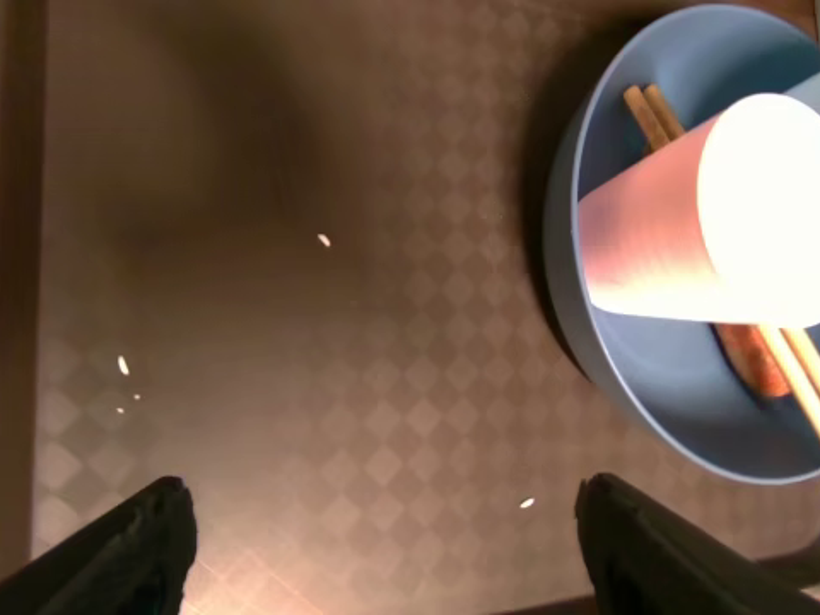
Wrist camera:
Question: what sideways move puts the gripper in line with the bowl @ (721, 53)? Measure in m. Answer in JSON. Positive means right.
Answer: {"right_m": 0.158}

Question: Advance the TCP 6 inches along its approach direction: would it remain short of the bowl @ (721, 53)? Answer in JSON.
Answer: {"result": true}

